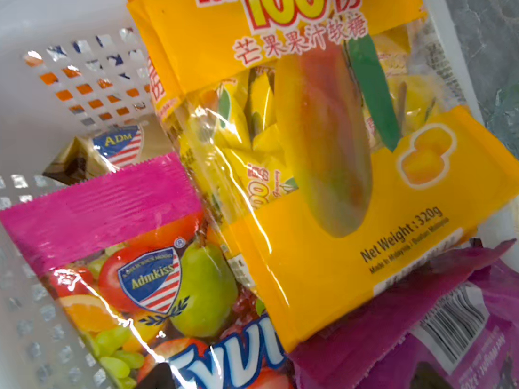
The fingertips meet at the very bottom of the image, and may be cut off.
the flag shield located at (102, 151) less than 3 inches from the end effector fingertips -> No.
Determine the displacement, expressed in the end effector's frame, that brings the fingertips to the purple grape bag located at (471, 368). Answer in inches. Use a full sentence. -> It's 3.2 inches to the right, 1.5 inches down and 1.4 inches forward.
